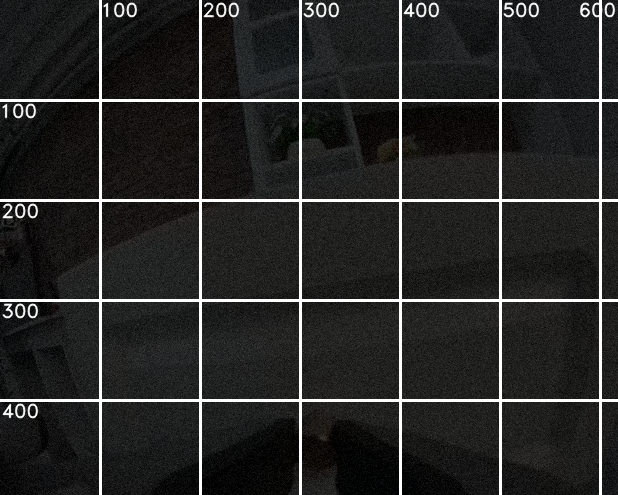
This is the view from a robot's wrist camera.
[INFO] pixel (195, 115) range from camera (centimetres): 107.9
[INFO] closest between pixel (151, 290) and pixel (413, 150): pixel (151, 290)
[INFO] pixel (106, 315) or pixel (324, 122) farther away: pixel (324, 122)
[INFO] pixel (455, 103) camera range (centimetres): 80.0
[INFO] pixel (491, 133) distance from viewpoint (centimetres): 84.7
